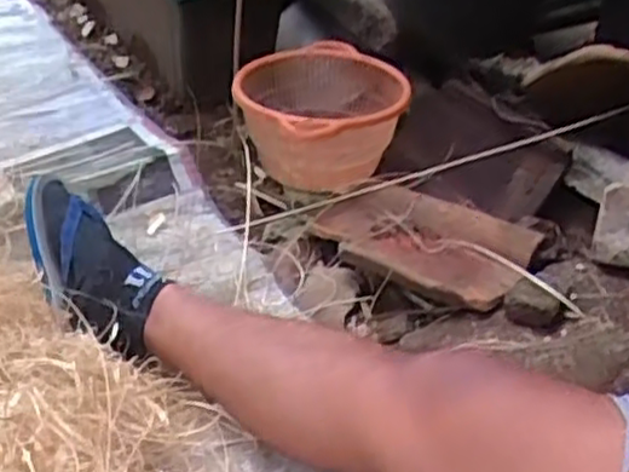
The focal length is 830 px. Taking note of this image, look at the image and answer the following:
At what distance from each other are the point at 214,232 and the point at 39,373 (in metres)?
0.39

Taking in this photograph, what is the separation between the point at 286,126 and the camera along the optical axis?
42.38 inches

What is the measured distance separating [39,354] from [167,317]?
13.5cm

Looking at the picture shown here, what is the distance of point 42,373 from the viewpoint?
75.7 centimetres

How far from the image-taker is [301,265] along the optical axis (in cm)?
106.1

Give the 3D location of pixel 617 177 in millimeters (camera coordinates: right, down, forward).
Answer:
(387, -75, 1074)

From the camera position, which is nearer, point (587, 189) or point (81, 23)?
point (587, 189)

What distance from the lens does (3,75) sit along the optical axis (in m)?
1.36

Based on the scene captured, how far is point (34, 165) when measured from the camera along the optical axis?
120.9cm

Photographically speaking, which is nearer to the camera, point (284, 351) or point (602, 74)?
point (284, 351)

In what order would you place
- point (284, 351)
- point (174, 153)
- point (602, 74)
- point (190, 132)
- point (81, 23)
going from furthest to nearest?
point (81, 23)
point (190, 132)
point (174, 153)
point (602, 74)
point (284, 351)

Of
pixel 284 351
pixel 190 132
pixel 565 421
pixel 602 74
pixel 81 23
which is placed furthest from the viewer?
pixel 81 23

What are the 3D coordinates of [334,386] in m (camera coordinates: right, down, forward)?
(0.018, 0.133, 0.738)

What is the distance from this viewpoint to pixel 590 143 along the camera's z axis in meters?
1.08

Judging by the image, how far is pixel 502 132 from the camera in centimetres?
111.7

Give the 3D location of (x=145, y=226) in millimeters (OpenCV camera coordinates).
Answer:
(-226, -12, 1111)

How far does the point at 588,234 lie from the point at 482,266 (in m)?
0.17

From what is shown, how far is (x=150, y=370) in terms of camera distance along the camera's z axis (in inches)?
33.60

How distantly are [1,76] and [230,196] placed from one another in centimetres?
46.7

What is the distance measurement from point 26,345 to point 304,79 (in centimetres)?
66.5

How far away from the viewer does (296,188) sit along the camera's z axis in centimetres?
119.1

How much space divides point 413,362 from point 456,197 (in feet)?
1.62
